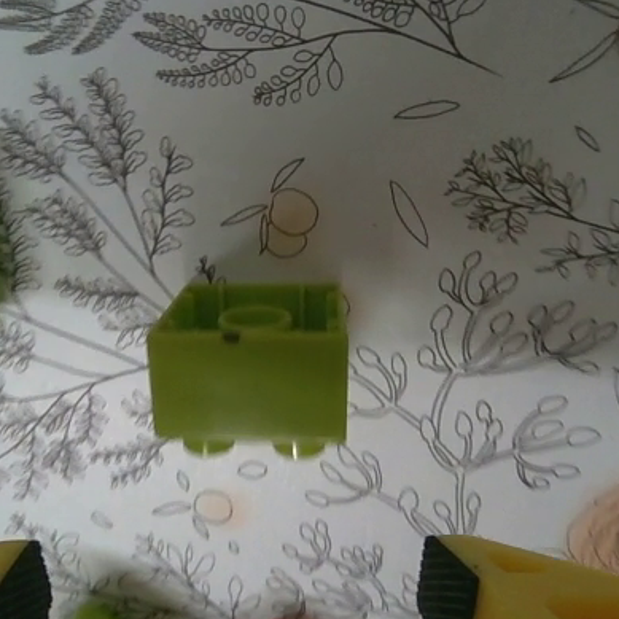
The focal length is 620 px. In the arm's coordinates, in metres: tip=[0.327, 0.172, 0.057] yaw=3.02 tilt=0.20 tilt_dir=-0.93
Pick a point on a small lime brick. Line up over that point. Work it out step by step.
Small lime brick: at (250, 363)
Where the gripper would land: (260, 434)
Offset right in the picture ≈ 0.002 m
Offset up in the picture ≈ 0.028 m
Picture right, in the arm's axes = (cos(yaw), sin(yaw)) = (cos(3.02), sin(3.02)) = (-0.993, 0.121)
Picture up, in the arm's axes = (-sin(yaw), cos(yaw)) = (-0.121, -0.993)
Move = offset right · picture right + offset up · picture up = 0.002 · (-0.993, 0.121) + 0.028 · (-0.121, -0.993) = (-0.005, -0.028) m
Target = tip + move = (0.327, 0.172) + (-0.005, -0.028) = (0.322, 0.144) m
Length of the move = √((-0.005)² + (-0.028)²) = 0.028 m
Lined up to begin with (within 0.02 m)? 0.028 ≥ 0.02, so no
